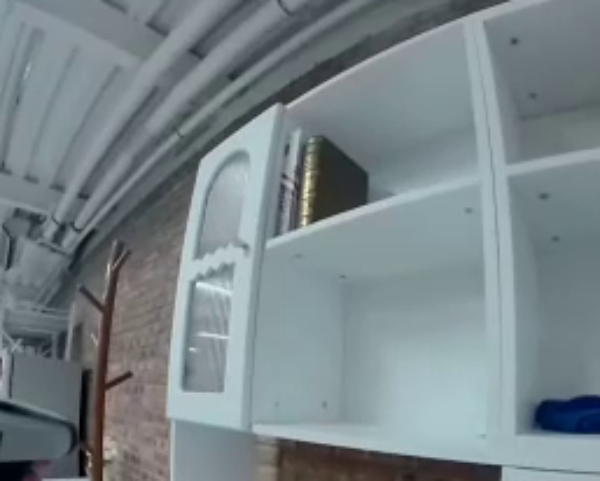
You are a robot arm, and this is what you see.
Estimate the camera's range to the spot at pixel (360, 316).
729 mm

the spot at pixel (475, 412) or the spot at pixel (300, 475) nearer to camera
The spot at pixel (475, 412)

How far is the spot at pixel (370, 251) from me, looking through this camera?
607 mm

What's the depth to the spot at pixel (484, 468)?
481 mm

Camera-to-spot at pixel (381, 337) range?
673 mm

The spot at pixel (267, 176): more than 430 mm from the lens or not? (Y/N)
Y

